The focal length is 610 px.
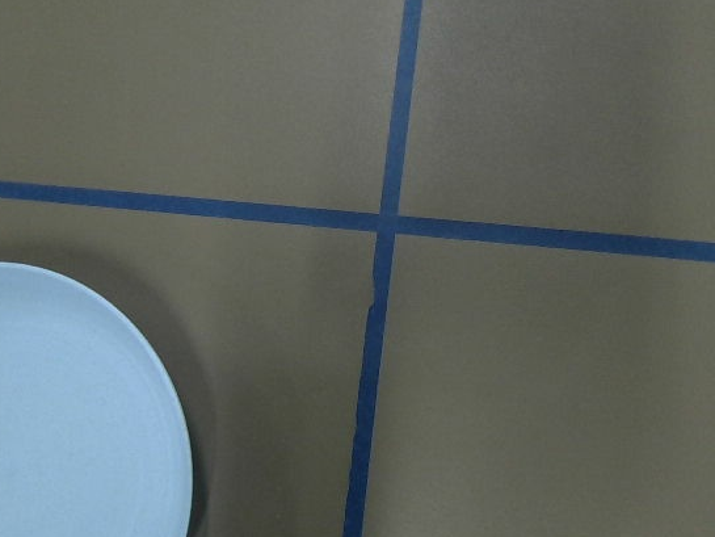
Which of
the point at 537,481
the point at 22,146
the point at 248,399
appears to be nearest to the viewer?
the point at 537,481

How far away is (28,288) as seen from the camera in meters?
0.33

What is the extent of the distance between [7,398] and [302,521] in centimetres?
18.1

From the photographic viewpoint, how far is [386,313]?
0.32 meters

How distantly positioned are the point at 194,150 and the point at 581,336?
0.23 m

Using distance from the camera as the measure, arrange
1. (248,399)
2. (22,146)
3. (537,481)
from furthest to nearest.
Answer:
1. (22,146)
2. (248,399)
3. (537,481)

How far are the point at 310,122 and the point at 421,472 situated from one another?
0.651 feet

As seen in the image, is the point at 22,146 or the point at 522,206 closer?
the point at 522,206

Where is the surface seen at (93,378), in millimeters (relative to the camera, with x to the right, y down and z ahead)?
(-146, 61, 336)

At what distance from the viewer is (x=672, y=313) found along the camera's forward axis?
30.7 centimetres

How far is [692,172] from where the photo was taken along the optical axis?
12.35 inches

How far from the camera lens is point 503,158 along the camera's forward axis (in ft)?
1.07

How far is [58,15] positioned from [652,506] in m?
0.43

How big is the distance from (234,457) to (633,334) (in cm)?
21.9

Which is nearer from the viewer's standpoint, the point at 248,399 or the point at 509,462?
the point at 509,462

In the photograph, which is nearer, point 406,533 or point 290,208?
point 406,533

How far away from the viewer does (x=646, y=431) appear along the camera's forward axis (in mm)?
302

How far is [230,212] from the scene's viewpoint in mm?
341

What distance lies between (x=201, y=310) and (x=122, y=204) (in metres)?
0.08

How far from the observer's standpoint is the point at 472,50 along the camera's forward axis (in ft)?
1.10

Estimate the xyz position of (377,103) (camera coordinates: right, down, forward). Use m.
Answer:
(0.011, -0.092, 0.338)

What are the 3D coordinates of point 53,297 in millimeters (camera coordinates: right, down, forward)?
(-166, 16, 331)

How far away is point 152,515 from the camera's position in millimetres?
320
